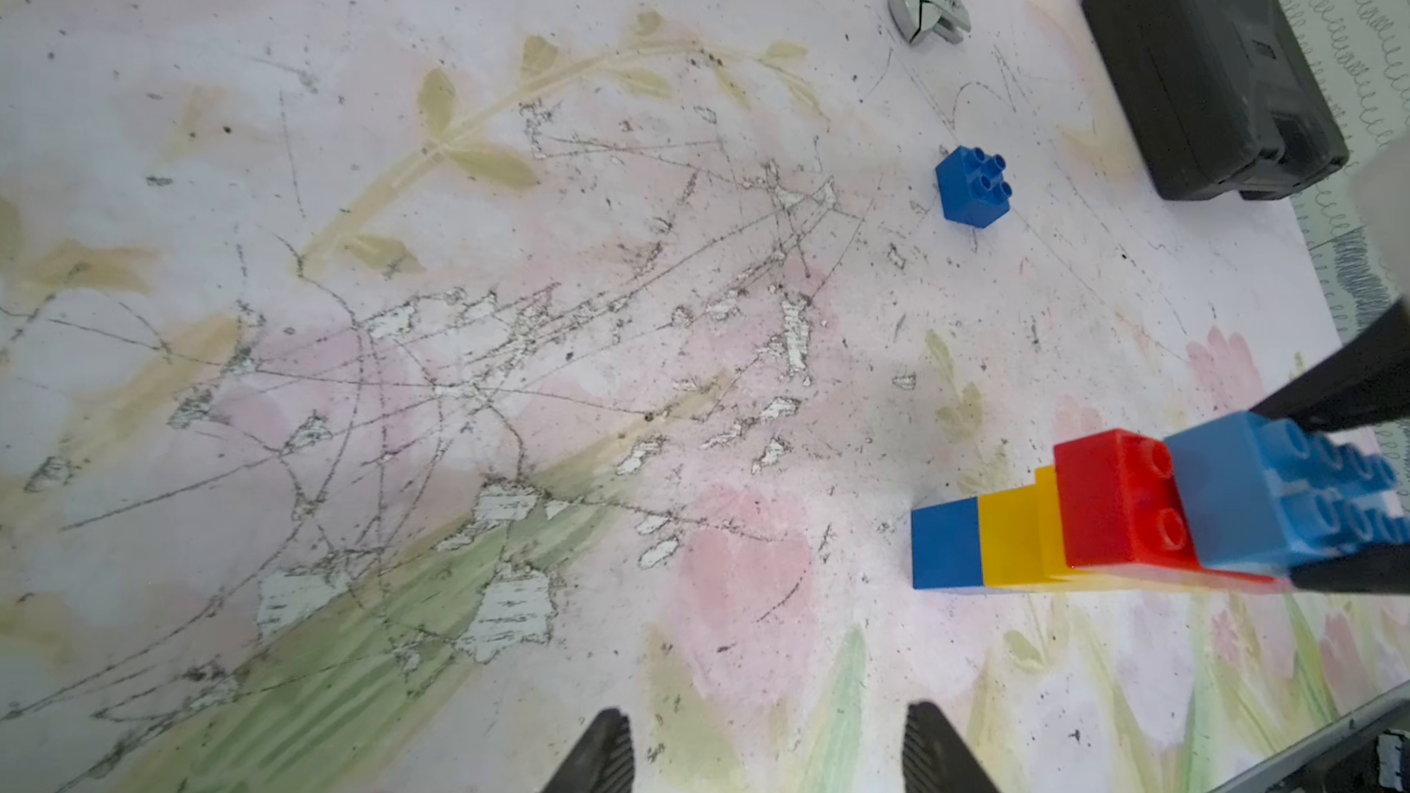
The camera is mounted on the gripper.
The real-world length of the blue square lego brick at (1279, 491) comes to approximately 2 inches.
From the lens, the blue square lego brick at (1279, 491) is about 5 inches away.
